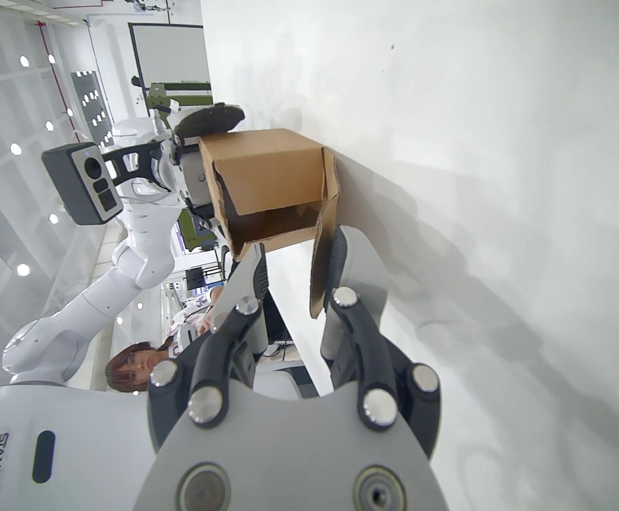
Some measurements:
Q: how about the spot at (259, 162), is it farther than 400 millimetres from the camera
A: No.
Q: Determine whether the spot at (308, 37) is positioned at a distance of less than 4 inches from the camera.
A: No.
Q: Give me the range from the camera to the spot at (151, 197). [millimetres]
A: About 354 millimetres.
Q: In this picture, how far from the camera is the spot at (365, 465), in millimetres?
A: About 46 millimetres.
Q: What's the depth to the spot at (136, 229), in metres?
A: About 0.424 metres.
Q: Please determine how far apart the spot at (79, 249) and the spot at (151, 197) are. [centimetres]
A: About 676.8 centimetres.
